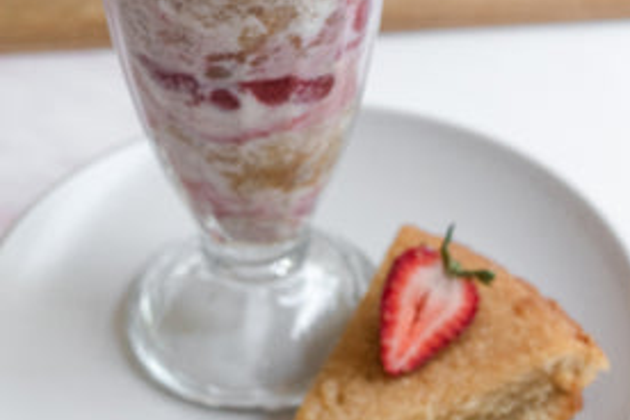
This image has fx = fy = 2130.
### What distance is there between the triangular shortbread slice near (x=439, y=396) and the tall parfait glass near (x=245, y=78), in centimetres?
The real-world distance between the triangular shortbread slice near (x=439, y=396) and the tall parfait glass near (x=245, y=78) is approximately 9.9 cm.

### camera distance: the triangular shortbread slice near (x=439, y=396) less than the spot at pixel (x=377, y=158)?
Yes

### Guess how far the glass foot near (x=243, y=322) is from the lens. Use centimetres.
The glass foot near (x=243, y=322) is at a depth of 63.2 cm.

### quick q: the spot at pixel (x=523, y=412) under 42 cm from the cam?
No

